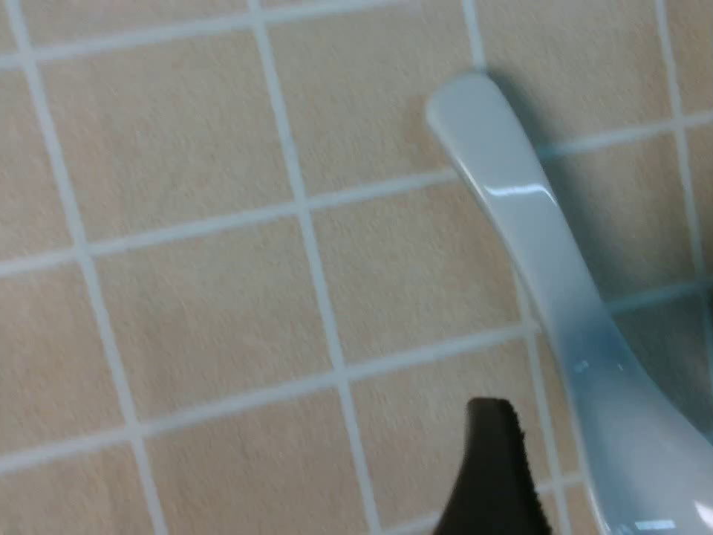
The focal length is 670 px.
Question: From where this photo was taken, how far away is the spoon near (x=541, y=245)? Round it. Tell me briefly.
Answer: Roughly 0.15 m from the viewpoint.

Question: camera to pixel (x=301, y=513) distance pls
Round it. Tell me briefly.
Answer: Roughly 0.16 m from the viewpoint.

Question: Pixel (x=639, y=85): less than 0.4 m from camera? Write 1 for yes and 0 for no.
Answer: 1

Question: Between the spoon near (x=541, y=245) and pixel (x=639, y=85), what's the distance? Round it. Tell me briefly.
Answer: Just about 0.05 m.

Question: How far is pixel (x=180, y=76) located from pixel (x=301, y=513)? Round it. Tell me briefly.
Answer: Looks like 0.10 m.

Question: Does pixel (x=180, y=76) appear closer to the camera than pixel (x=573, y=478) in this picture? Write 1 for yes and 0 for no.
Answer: 1

